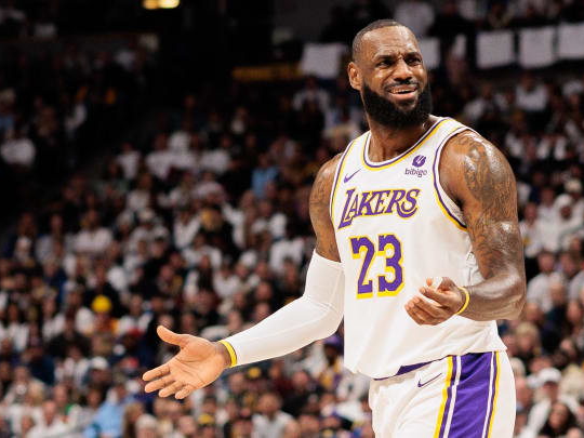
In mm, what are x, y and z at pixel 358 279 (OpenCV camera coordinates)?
(276, 252, 9482)

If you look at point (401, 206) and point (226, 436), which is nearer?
point (401, 206)

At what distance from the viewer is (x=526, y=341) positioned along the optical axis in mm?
23122

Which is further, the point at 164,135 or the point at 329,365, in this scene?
the point at 164,135

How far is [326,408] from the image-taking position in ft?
77.9

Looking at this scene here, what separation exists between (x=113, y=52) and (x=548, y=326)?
2152cm

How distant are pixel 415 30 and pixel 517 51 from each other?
2802mm

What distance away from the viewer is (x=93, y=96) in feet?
133

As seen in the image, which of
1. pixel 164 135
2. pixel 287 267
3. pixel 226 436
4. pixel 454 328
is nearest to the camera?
pixel 454 328

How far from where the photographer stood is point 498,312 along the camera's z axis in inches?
324

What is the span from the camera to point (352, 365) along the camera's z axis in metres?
9.61

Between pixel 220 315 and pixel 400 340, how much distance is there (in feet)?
65.2

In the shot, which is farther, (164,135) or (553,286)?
(164,135)

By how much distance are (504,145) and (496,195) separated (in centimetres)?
2267

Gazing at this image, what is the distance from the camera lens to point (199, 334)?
28.3 metres

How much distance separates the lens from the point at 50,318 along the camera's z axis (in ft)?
103

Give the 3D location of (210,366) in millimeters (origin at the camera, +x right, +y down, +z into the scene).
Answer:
(-336, 605, 9394)

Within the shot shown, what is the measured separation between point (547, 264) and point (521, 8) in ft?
40.2

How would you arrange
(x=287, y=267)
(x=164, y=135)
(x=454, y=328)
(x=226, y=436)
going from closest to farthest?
(x=454, y=328)
(x=226, y=436)
(x=287, y=267)
(x=164, y=135)

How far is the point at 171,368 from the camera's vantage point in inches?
366

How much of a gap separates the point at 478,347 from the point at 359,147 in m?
1.38

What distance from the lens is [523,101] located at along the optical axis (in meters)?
33.3

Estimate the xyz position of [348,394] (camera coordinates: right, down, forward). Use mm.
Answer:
(601, 1855, 24168)
